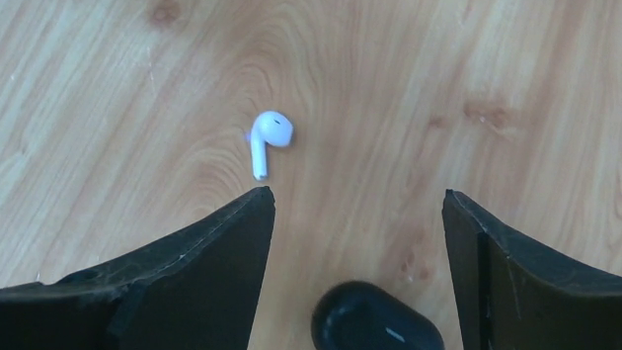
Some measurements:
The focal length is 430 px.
Check whether the end effector's approach axis comes within 3.5 centimeters of the smooth white earbud. Answer yes or no.
No

How far in front of the end effector tip, along its axis, is the smooth white earbud?
Approx. 5.3 centimeters

